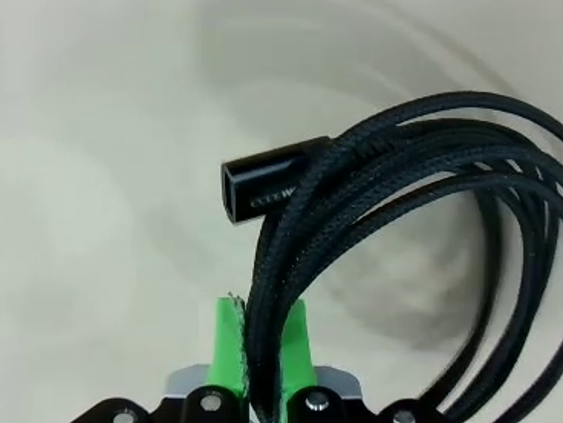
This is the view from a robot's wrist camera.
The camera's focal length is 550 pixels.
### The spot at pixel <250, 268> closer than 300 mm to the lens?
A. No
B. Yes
B

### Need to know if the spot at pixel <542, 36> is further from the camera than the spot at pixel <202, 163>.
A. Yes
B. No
B

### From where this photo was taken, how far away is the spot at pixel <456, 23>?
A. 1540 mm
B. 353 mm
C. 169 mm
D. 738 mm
C

